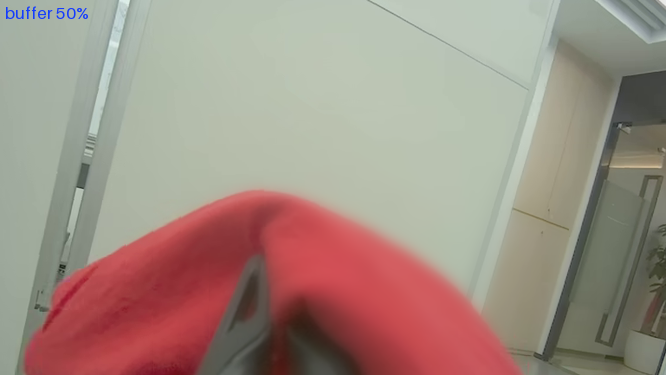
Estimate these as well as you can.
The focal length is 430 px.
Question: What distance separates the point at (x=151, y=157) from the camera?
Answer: 2.6 feet

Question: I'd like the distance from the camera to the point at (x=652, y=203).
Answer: 14.6 feet

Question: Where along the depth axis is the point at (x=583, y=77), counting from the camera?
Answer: 13.8 feet

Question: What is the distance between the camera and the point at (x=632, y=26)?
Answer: 11.9 feet

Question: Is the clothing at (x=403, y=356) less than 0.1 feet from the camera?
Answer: no

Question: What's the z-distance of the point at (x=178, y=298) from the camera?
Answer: 0.4 feet

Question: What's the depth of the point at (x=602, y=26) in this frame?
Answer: 12.2 feet

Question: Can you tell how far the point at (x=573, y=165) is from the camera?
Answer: 14.1 feet

